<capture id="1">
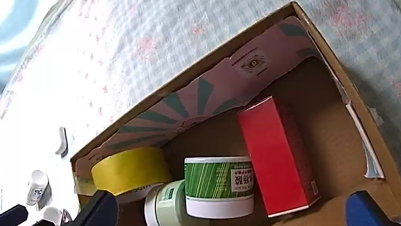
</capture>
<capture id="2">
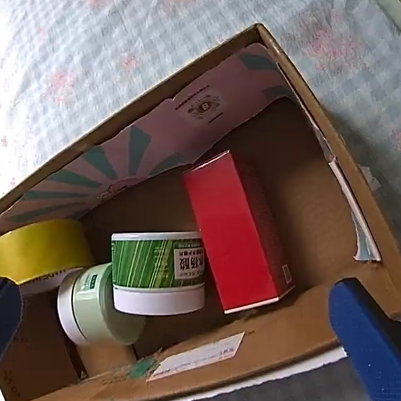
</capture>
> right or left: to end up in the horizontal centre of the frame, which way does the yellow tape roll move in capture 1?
right
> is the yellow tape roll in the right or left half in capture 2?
left
